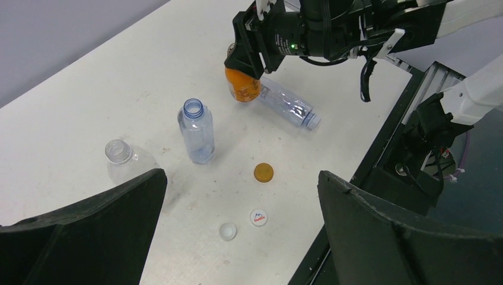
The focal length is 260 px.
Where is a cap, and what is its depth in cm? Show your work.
Pixel: (264, 172)
Edge pixels: (263, 162), (263, 182)
Size in the image = 182 - 162 = 20 px
Real size ≈ 4.1 cm
Depth = focal length * real size / size in the image = 260 * 4.1 / 20 = 53.3 cm
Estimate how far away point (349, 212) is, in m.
0.103
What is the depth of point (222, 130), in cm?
57.8
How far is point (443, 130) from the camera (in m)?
0.479
